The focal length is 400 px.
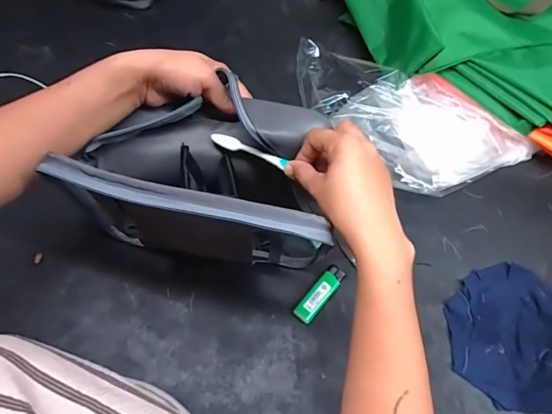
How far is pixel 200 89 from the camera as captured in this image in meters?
0.385

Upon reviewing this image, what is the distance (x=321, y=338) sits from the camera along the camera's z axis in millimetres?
487

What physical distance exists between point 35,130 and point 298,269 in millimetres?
327

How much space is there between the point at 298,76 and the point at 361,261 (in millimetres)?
455

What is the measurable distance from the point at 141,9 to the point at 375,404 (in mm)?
739

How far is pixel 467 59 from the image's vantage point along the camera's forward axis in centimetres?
61.0

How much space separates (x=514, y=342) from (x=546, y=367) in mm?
42

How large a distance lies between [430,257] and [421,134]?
0.192m

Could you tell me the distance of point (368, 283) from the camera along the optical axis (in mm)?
306

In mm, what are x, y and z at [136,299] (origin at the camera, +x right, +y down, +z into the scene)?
(-171, 113, 496)

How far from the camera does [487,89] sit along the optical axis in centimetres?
60.5

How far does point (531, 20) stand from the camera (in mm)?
654

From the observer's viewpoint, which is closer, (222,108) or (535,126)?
(222,108)

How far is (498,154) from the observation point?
0.609m

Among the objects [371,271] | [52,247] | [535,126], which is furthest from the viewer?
[535,126]

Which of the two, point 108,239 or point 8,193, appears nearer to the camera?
point 8,193

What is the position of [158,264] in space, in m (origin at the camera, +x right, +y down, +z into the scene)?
(-0.150, 0.073, 0.515)

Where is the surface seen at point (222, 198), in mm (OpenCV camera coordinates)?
(-42, -7, 323)

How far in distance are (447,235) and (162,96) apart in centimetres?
40.9

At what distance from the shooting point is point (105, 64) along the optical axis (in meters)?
0.364

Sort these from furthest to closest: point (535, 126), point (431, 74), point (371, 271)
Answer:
1. point (431, 74)
2. point (535, 126)
3. point (371, 271)

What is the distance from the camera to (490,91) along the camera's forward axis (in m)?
0.602

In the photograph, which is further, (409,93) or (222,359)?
(409,93)
